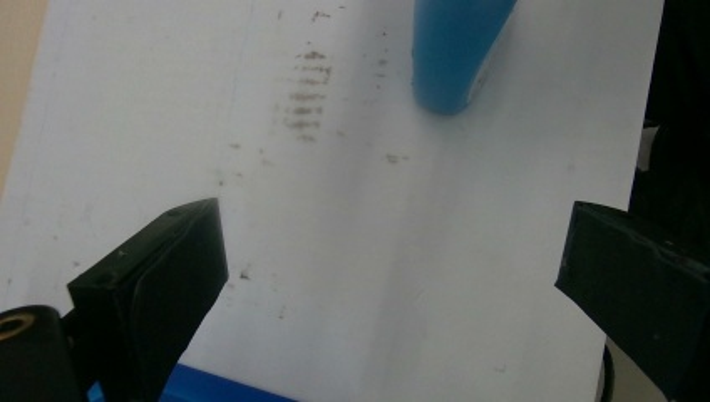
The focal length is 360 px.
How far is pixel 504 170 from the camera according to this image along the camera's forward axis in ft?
0.837

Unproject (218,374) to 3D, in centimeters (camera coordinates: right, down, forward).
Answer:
(-10.5, 13.3, 27.8)

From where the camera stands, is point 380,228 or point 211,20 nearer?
point 380,228

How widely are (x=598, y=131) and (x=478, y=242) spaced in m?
0.111

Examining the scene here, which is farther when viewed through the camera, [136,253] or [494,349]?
[494,349]

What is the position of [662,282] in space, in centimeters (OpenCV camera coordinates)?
(5.3, 1.4, 6.3)

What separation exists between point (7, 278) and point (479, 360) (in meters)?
0.398

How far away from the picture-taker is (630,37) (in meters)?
0.249

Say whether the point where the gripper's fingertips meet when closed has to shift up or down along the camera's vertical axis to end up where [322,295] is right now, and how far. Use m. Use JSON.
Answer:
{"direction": "down", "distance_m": 0.062}

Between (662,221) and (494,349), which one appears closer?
(494,349)

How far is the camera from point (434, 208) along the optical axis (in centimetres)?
26.1

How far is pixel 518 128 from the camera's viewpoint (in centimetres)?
25.6

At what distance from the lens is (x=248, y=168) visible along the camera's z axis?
287mm

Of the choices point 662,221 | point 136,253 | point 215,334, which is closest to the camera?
point 136,253

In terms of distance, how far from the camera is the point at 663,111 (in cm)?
39.8

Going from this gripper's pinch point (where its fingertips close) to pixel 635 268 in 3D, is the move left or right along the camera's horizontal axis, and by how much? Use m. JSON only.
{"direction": "right", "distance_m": 0.043}

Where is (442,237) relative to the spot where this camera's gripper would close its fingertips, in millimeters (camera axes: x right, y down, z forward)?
(53, 18, 145)

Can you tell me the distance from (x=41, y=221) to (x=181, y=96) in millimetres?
168

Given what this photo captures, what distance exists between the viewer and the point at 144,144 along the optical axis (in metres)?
0.304

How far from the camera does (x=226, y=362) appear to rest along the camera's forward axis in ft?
0.911

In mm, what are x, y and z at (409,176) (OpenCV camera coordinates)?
(39, -18, 266)

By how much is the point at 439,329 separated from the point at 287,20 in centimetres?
26.3

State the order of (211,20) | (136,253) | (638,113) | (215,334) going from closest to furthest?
(136,253), (638,113), (215,334), (211,20)

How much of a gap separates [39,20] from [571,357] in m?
0.519

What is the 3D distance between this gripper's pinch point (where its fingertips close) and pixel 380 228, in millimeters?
153

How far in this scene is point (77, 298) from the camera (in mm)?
57

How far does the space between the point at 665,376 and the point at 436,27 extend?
0.151 metres
